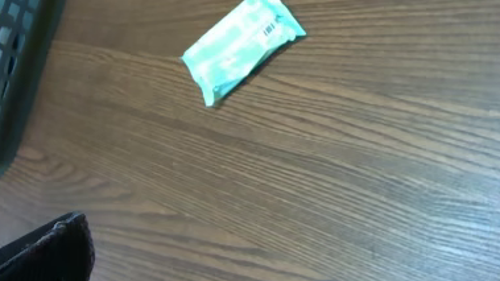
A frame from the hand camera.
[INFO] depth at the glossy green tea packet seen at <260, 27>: 0.46 meters
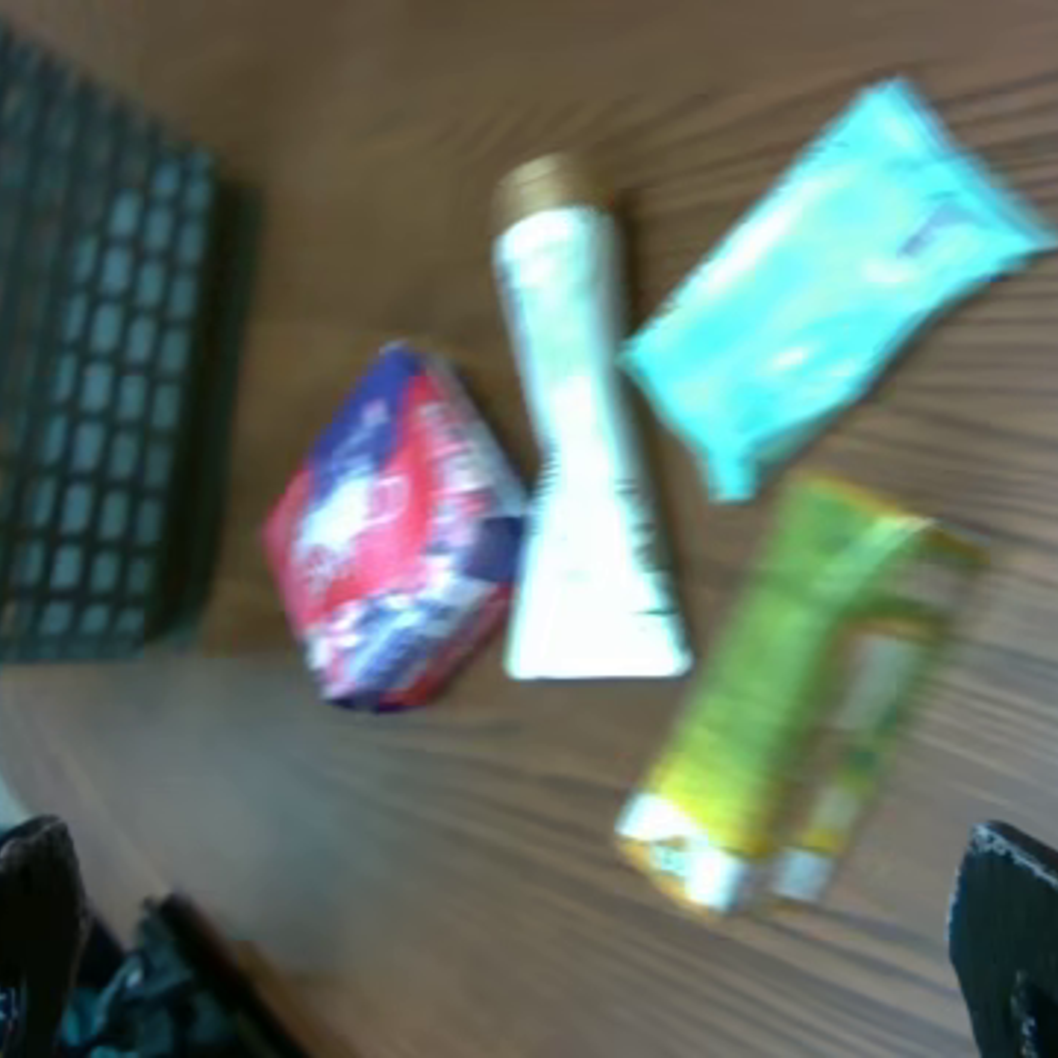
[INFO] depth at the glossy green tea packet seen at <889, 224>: 0.31 meters
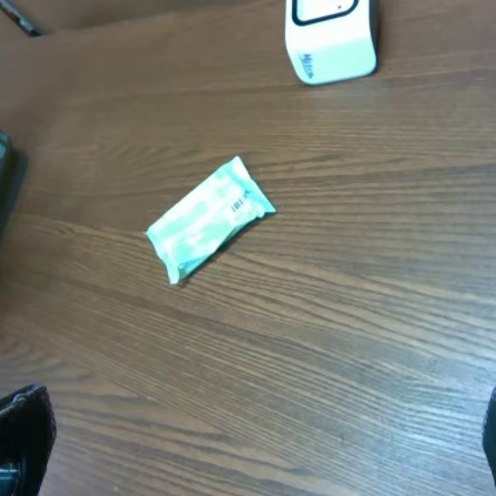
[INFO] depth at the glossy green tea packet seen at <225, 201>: 0.46 meters
